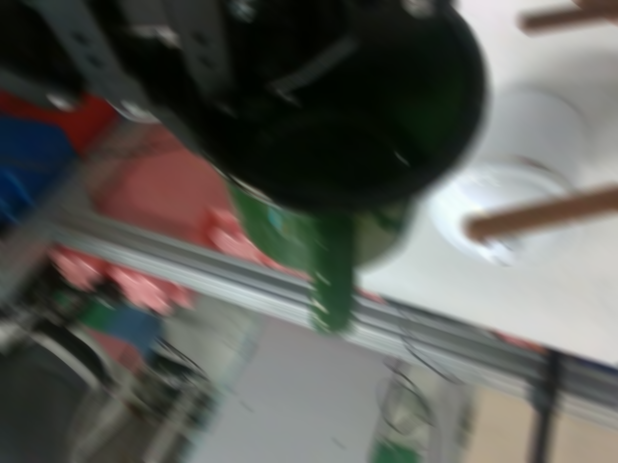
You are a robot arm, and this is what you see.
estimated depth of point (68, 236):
1214mm.
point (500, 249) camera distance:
437mm.
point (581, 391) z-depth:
925mm.
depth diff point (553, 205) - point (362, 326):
-814mm.
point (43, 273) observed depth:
1363mm.
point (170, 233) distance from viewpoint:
1276mm.
